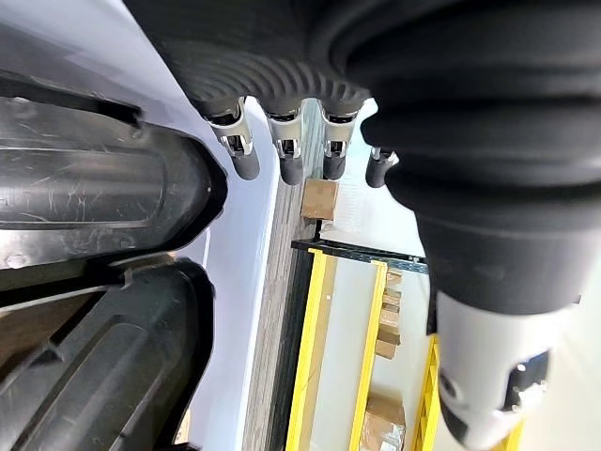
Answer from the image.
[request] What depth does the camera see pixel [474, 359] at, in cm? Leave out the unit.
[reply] 6.2
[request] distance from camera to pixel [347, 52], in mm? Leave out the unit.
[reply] 58
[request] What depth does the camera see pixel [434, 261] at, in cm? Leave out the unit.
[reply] 6.4
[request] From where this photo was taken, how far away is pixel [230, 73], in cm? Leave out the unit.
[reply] 8.0
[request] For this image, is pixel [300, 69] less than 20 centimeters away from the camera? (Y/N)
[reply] Y.
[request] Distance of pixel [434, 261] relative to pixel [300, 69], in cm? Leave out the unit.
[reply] 5.6
